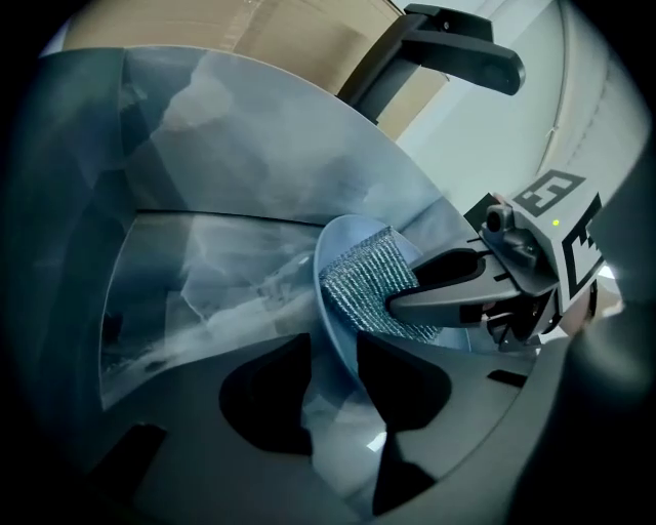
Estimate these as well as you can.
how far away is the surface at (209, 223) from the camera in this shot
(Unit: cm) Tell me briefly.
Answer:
The distance from the camera to the surface at (209, 223) is 12.2 cm.
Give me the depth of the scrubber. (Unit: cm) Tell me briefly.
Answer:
The camera sees the scrubber at a depth of 12.8 cm.
